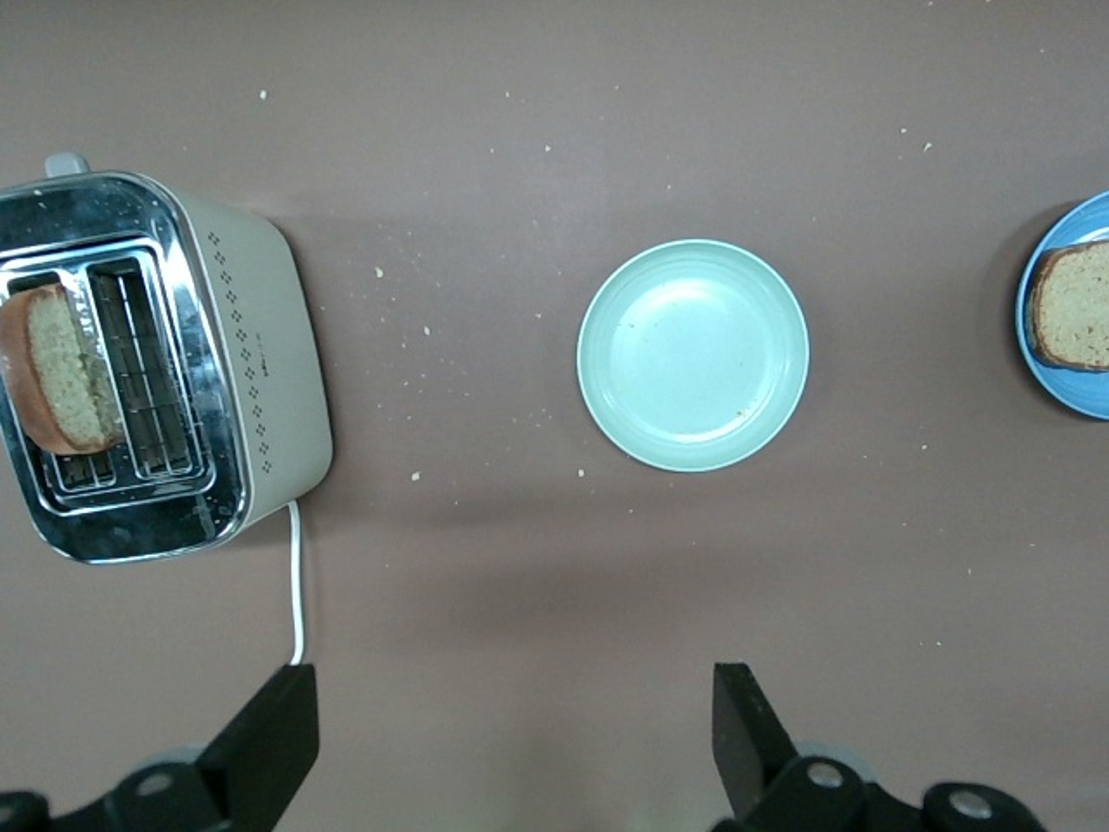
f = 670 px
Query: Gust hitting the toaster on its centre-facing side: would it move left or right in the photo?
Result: left
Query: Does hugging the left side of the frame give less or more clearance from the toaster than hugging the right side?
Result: less
